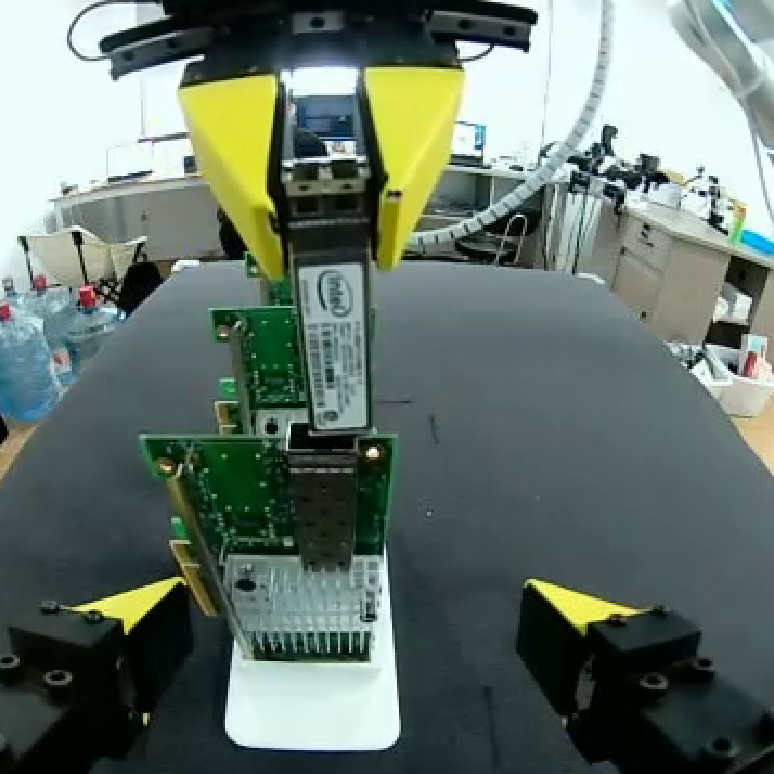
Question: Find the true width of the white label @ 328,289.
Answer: 1.3cm

